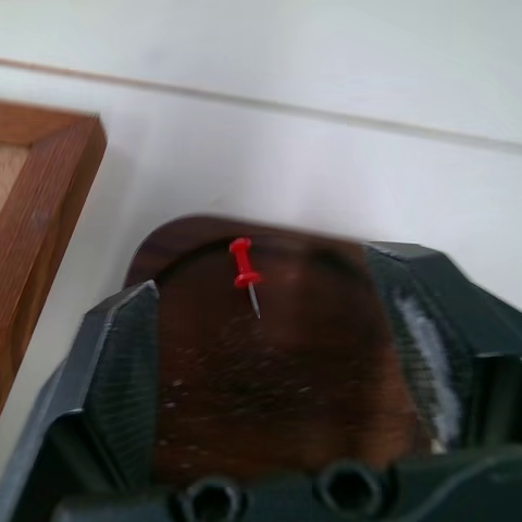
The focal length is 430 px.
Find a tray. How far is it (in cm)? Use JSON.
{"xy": [262, 371], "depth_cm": 12.4}
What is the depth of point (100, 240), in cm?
14.4
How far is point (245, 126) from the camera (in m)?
0.17
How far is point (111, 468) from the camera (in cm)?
6.7
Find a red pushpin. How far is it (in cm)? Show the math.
Position in the image: (244, 270)
Edges: (235, 240), (258, 318)
Size in pixels = sqrt((258 - 235)**2 + (318 - 240)**2) = 81 px
Actual size ~ 2.7 cm
Depth = focal length * actual size / size in pixels = 430 * 2.7 / 81 = 14.3 cm
